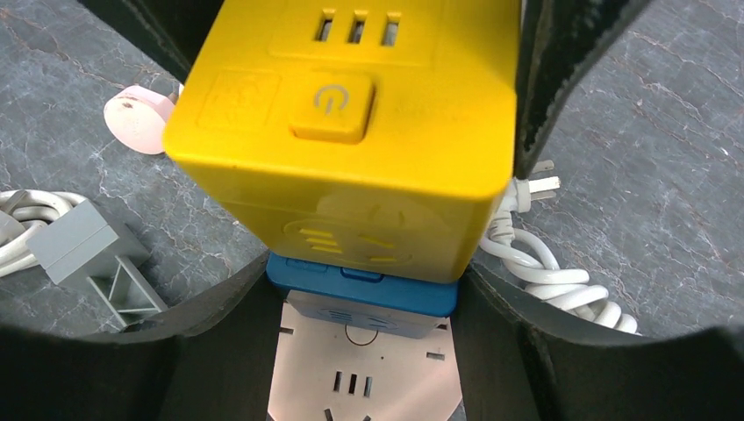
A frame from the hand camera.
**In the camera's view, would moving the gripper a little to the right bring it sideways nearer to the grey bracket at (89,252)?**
no

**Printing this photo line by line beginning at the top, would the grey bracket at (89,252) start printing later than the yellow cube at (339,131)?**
yes

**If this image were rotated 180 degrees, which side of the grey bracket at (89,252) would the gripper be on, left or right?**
left

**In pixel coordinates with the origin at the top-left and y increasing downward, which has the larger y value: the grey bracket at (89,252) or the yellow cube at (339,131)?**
the grey bracket

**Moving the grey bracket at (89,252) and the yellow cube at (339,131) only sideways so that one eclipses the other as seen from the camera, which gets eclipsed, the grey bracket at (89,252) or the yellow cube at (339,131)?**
the grey bracket

